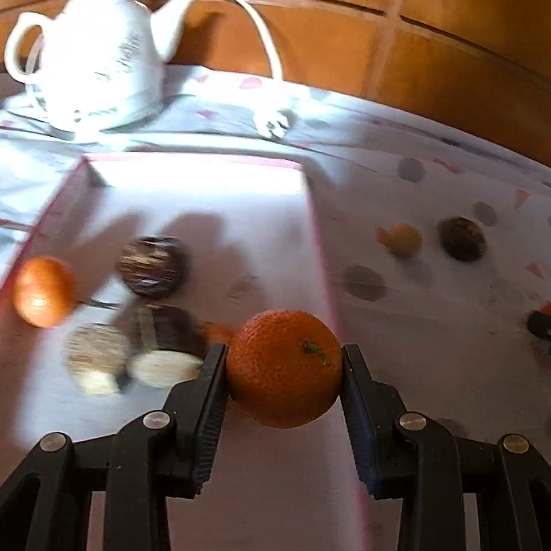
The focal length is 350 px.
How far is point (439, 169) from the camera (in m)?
0.358
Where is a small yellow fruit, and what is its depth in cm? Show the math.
Location: (401, 239)
Edges: (396, 224), (403, 259)
Size in the image = sqrt((403 - 396)^2 + (259 - 224)^2) = 36 px
Actual size ≈ 2.8 cm
Distance from the camera = focal length * actual size / size in the image = 350 * 2.8 / 36 = 27.2 cm
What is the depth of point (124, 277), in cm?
18.9
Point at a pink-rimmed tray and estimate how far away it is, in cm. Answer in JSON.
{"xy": [274, 529], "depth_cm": 12.2}
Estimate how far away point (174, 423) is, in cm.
7.6
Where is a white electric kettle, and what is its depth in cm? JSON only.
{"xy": [99, 78], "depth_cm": 29.4}
